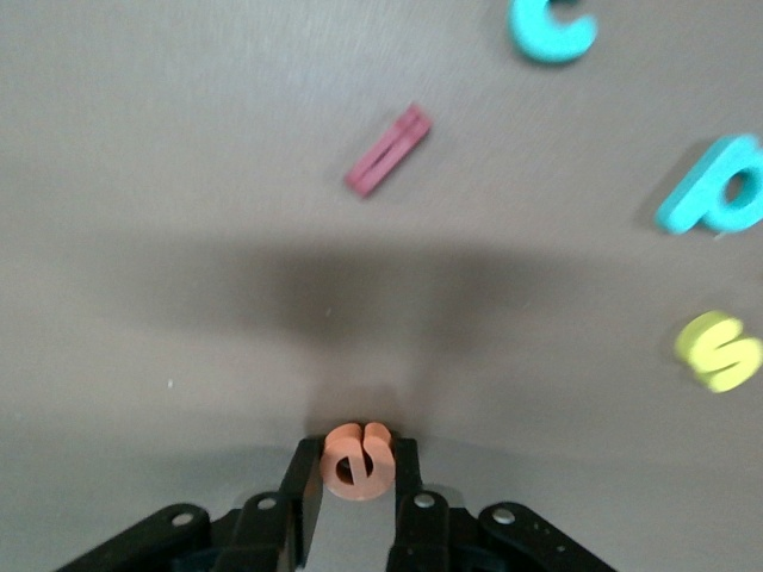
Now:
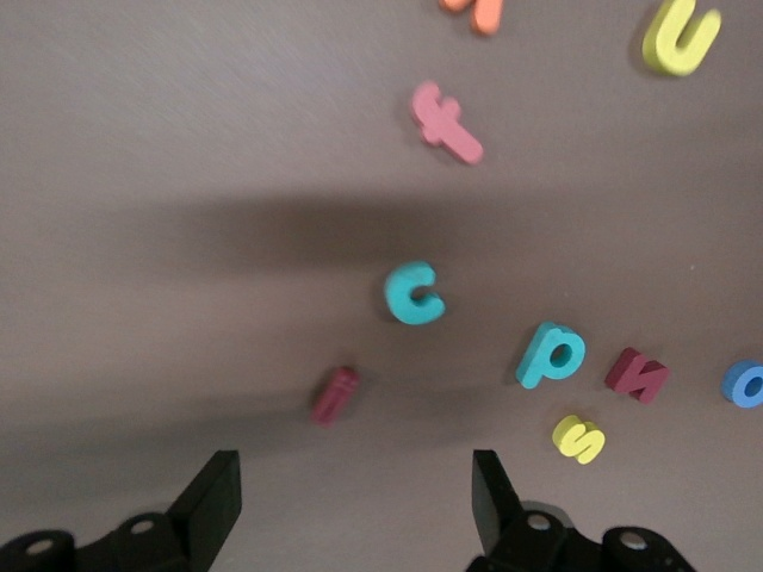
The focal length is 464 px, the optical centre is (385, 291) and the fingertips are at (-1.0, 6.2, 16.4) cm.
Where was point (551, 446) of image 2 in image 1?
[672, 353]
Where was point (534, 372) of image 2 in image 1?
[692, 205]
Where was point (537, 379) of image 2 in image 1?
[692, 220]
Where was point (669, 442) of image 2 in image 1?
out of view
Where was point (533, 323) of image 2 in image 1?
[708, 133]
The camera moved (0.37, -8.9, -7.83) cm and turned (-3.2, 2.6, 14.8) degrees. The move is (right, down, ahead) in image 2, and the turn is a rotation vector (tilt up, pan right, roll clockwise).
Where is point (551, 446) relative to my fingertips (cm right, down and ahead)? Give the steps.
Same point in image 1: (672, 353)
Lens distortion: small
Without the rotation = (672, 353) rotated by (3.2, -2.6, -14.8) degrees = (646, 255)
Shift in y = 255 - 446 = -191 px
Pixels from centre = 255 - 291 = -36 px
Depth = (focal length * move down - pixels from centre * move ahead) / shift = (464 * (-8.9) - (-36) * (-7.83)) / (-191) = (-4129.6 - 281.88) / (-191) = -4411.48 / (-191) = 23.1 cm
Right of the camera = (x - centre x) * depth / focal length = (551 - 385) * 23.1 / 464 = 8.3 cm
Down from the camera = (y - centre y) * depth / focal length = (446 - 291) * 23.1 / 464 = 7.7 cm
From the fingertips = (right, down, depth) - fingertips = (8.3, 7.7, 23.1) - (-1.0, 6.2, 16.4) = (9.3, 1.5, 6.7) cm
Between the fingers? no
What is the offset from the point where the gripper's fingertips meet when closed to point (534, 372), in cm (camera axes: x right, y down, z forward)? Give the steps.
Same point in image 1: (692, 205)
Lens distortion: small
Without the rotation = (692, 205) rotated by (3.2, -2.6, -14.8) degrees = (633, 108)
Shift in y = 108 - 372 = -264 px
Pixels from centre = 108 - 291 = -183 px
Depth = (focal length * move down - pixels from centre * move ahead) / shift = (464 * (-8.9) - (-183) * (-7.83)) / (-264) = (-4129.6 - 1432.89) / (-264) = -5562.49 / (-264) = 21.1 cm
Right of the camera = (x - centre x) * depth / focal length = (534 - 385) * 21.1 / 464 = 6.8 cm
Down from the camera = (y - centre y) * depth / focal length = (372 - 291) * 21.1 / 464 = 3.7 cm
From the fingertips = (right, down, depth) - fingertips = (6.8, 3.7, 21.1) - (-1.0, 6.2, 16.4) = (7.8, -2.5, 4.7) cm
Between the fingers? no
